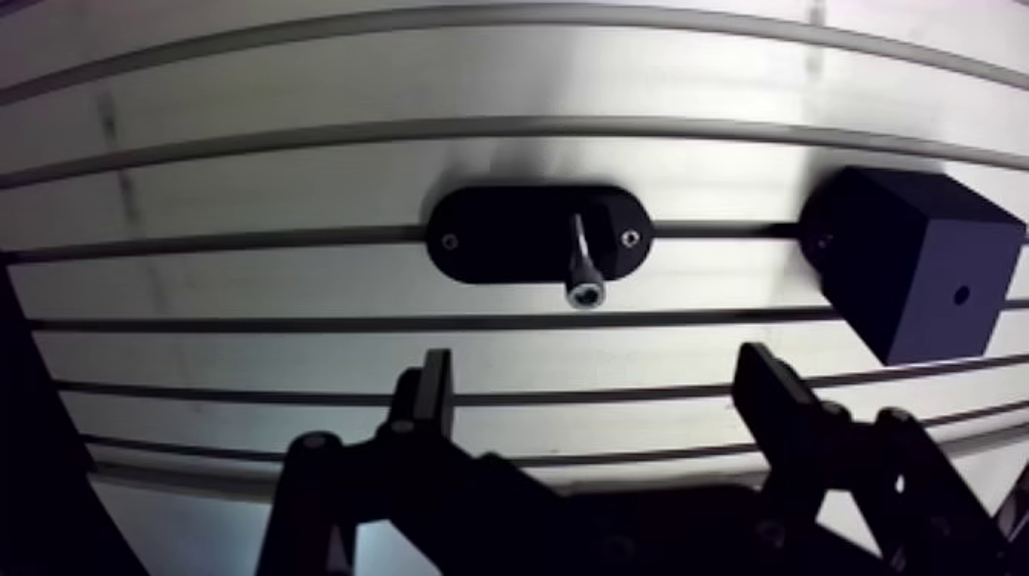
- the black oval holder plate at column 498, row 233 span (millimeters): 104
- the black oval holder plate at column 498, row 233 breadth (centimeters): 4.3
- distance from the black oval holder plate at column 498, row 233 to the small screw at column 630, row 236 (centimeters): 6.1
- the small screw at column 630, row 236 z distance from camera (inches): 10.4
